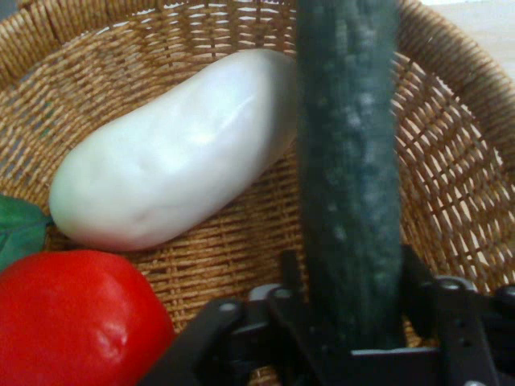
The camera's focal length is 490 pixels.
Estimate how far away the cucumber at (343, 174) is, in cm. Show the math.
True span: about 3.1 cm
Edges: (300, 175), (399, 173)
Span in pixels = sqrt((399 - 300)^2 + (175 - 173)^2) = 99 px
Depth = focal length * true span / span in pixels = 490 * 3.1 / 99 = 15.3 cm
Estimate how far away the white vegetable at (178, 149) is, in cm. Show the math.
True span: about 5.6 cm
Edges: (151, 101), (214, 212)
Span in pixels = sqrt((214 - 151)^2 + (212 - 101)^2) = 128 px
Depth = focal length * true span / span in pixels = 490 * 5.6 / 128 = 21.4 cm
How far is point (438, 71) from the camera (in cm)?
21.3
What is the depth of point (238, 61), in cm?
22.0
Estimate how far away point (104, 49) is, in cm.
23.8
